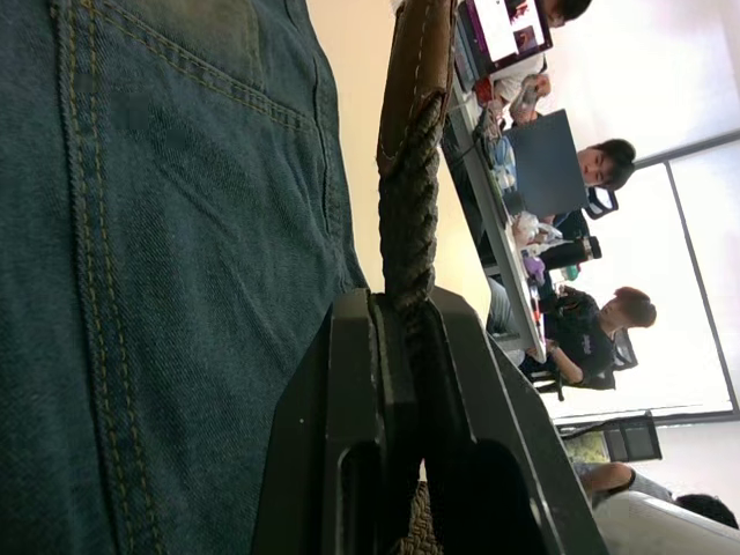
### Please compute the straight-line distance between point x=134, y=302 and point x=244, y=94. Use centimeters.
12.1 centimeters

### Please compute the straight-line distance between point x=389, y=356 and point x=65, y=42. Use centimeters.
14.3 centimeters

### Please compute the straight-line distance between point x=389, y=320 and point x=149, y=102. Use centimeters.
13.5 centimeters

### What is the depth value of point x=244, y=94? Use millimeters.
212 millimeters

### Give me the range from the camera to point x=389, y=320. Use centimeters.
7.8 centimeters

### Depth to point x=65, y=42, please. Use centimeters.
13.6 centimeters

